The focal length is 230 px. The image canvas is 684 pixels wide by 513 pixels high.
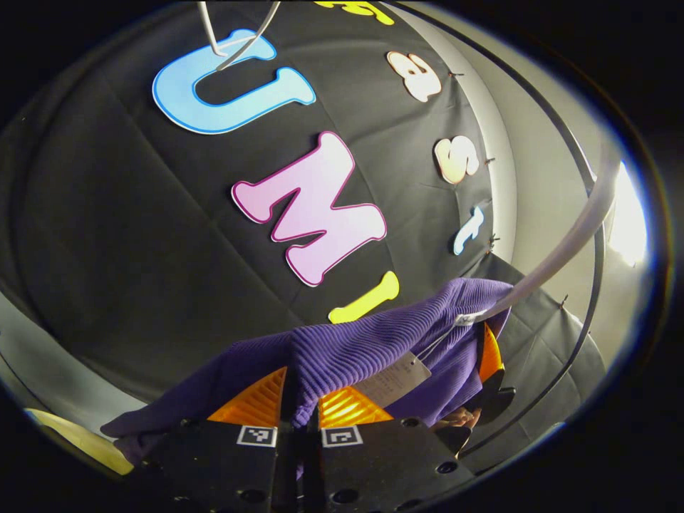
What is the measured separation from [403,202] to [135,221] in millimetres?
693

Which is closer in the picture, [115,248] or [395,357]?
[395,357]

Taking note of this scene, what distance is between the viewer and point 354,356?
12.7 centimetres

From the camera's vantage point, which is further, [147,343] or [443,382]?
[147,343]

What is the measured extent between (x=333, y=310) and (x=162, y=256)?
51.2 centimetres

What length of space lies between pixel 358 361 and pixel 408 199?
0.633 metres

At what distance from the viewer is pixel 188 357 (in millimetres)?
498

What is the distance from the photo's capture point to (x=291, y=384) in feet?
0.357

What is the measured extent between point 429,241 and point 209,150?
0.754 m

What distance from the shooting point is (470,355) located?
0.523ft

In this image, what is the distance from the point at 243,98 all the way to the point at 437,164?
618 mm

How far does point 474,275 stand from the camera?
1.106 meters

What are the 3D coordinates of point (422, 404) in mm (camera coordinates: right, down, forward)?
(75, 138, 146)

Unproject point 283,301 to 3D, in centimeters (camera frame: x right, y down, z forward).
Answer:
(-15.4, 13.9, 58.8)

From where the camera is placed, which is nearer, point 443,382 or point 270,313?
point 443,382

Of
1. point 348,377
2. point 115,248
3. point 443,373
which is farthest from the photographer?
point 115,248

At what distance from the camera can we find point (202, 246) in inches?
16.43

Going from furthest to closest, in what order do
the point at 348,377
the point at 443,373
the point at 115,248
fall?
the point at 115,248, the point at 443,373, the point at 348,377

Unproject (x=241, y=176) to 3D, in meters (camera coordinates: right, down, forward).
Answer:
(-0.195, -0.187, 0.402)

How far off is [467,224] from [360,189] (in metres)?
0.597

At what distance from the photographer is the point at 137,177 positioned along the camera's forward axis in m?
0.279

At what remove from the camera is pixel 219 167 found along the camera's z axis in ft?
1.211

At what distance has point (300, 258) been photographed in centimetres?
55.8
